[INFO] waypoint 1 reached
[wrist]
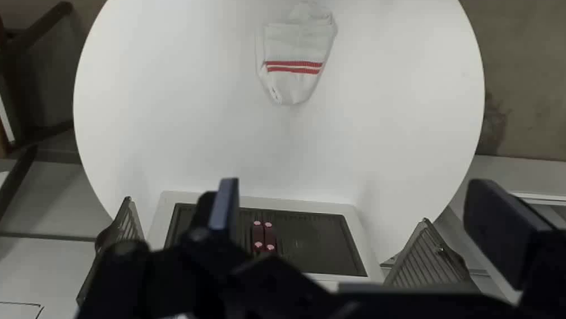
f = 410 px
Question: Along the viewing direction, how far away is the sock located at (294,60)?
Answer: Looking through the camera, the sock located at (294,60) is about 85.0cm away.

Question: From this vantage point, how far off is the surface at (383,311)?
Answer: Judging by eye, the surface at (383,311) is 8.9cm from the camera.

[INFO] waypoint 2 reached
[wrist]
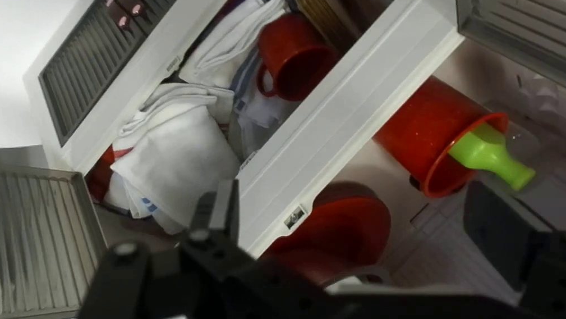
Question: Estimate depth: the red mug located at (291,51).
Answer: Along the camera's viewing axis, the red mug located at (291,51) is 49.9cm out.

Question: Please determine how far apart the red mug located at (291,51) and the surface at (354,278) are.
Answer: distance from the red mug located at (291,51) to the surface at (354,278) is roughly 27.4cm

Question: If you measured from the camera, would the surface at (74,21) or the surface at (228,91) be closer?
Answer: Checking the surface at (74,21) against the surface at (228,91), the one with less depth is the surface at (228,91).

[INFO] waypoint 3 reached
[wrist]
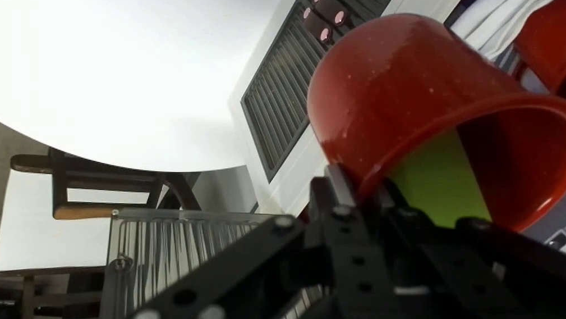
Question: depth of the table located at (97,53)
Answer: The table located at (97,53) is at a depth of 64.3cm.

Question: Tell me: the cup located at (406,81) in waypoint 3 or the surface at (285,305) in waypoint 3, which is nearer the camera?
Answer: Looking at the cup located at (406,81) in waypoint 3 and the surface at (285,305) in waypoint 3, the camera sits closer to the surface at (285,305) in waypoint 3.

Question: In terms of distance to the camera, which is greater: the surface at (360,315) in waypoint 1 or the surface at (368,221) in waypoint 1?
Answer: Between the surface at (360,315) in waypoint 1 and the surface at (368,221) in waypoint 1, the object deeper in the scene is the surface at (368,221) in waypoint 1.

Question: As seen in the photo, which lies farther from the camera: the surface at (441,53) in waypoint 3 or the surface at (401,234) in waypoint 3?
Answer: Of the surface at (441,53) in waypoint 3 and the surface at (401,234) in waypoint 3, the more remote from the camera is the surface at (441,53) in waypoint 3.

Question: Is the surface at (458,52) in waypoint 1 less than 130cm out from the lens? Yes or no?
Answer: Yes

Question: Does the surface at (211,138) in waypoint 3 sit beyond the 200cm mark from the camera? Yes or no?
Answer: No

